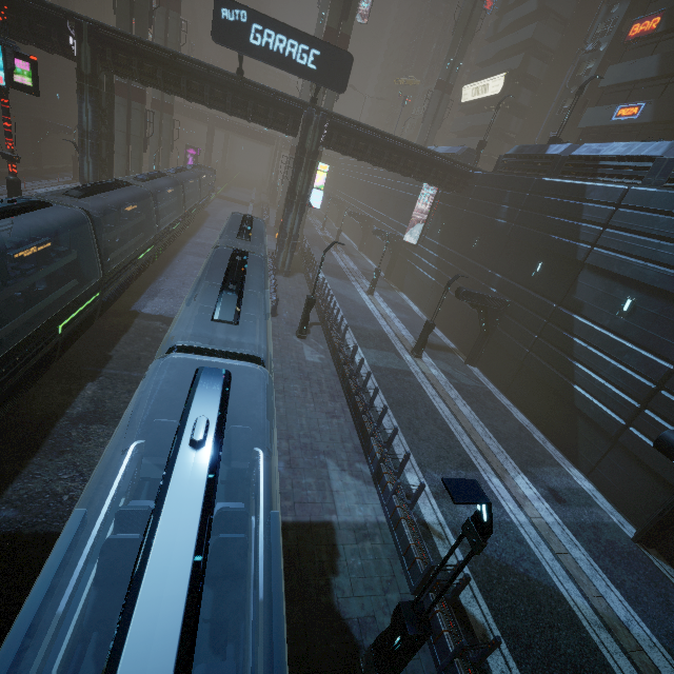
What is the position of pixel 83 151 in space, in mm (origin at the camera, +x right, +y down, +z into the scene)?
(-16264, -11936, 21641)

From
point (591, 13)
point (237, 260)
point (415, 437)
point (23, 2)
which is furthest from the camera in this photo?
point (591, 13)

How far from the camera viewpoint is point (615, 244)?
1548cm

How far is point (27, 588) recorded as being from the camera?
7.35 m

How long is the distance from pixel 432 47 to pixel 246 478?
307 feet

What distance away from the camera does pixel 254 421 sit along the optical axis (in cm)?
742

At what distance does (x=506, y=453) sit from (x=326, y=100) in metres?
32.2

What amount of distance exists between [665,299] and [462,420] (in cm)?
943

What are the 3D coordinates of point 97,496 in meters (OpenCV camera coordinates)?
(-6.72, 4.48, 9.45)

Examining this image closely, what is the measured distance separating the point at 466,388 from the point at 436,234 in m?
16.7

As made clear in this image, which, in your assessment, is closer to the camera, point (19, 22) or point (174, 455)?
point (174, 455)

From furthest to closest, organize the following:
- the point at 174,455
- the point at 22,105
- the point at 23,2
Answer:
the point at 22,105 → the point at 23,2 → the point at 174,455

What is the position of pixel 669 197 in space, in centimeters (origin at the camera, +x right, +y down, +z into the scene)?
(1360, -571, 1379)

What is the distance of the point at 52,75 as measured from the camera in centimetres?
3728

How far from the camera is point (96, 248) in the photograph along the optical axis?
13.8 metres

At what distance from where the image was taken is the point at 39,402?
458 inches

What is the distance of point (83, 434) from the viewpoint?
11047 millimetres

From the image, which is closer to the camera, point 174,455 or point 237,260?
point 174,455

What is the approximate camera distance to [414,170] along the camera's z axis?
2572cm

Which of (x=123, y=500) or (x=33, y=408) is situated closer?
(x=123, y=500)

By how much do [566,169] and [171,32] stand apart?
3998cm

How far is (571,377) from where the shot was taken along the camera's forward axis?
16.4 meters

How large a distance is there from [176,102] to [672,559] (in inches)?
3351
